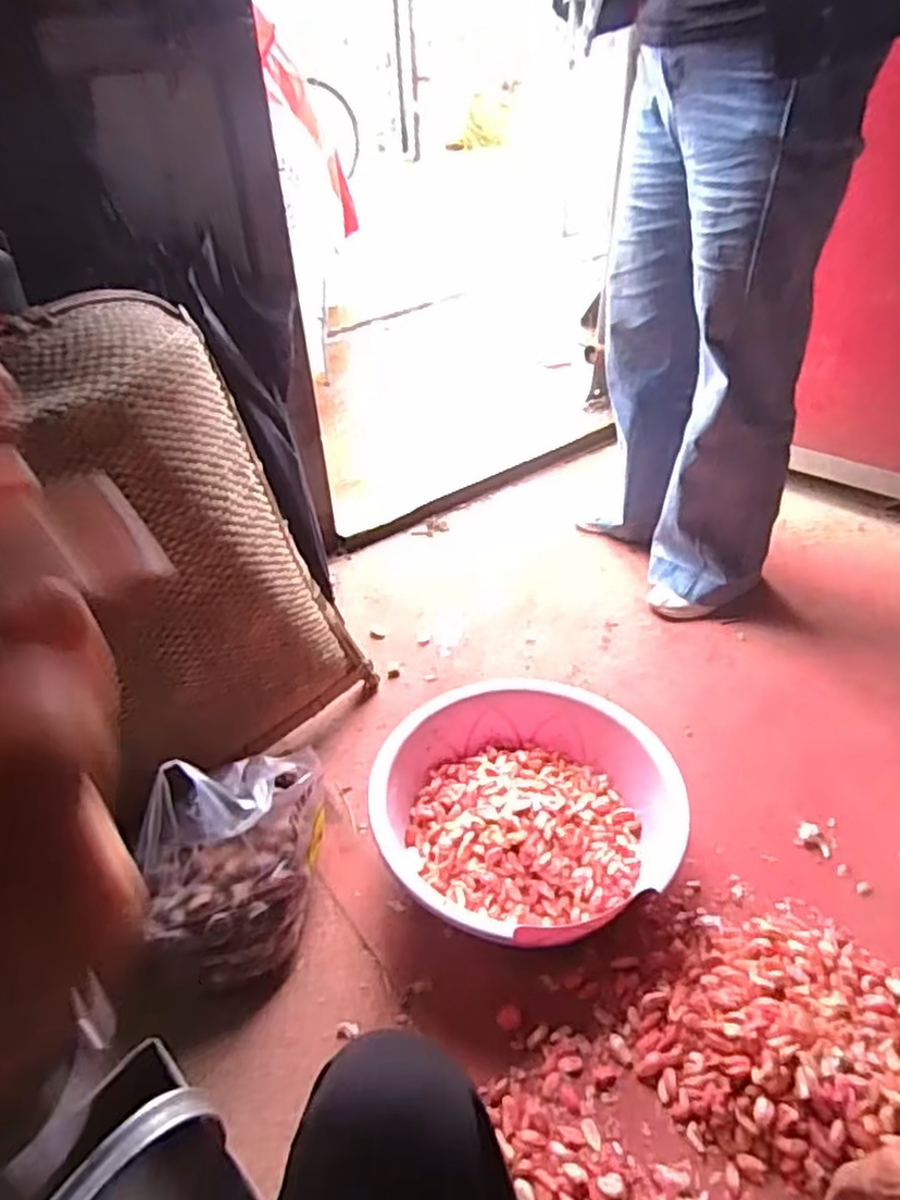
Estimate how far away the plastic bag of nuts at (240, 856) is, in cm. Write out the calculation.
Endpoints: (233, 762), (231, 989)
Physical span ≈ 26.2 cm
Span in pixels = √((233 - 231)² + (989 - 762)²) = 227 px
Focal length ≈ 750 px
Distance from the camera = focal length · physical span / span in pixels = 750 · 26.2 / 227 = 86.6 cm
